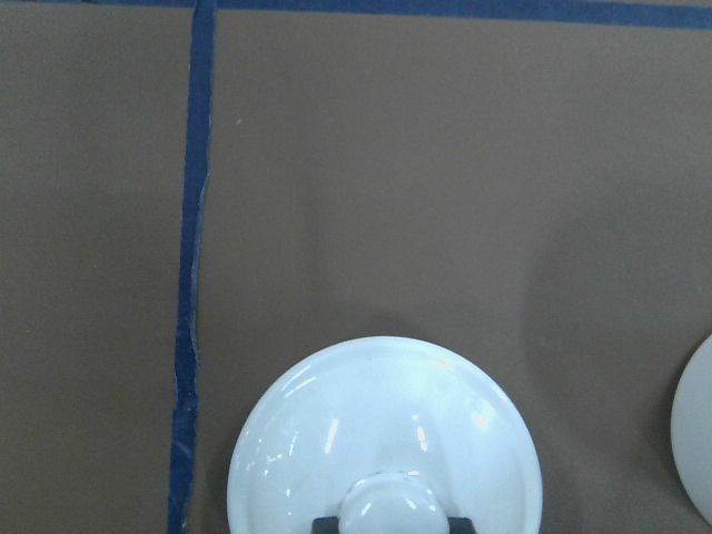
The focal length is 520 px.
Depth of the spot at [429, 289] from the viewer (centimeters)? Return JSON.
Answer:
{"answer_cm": 20.1}
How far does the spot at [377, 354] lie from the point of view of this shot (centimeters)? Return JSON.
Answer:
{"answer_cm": 17.4}
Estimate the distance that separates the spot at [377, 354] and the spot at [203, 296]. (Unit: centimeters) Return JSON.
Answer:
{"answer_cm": 7.4}
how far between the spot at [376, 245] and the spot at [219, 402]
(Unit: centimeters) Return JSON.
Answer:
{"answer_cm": 8.5}
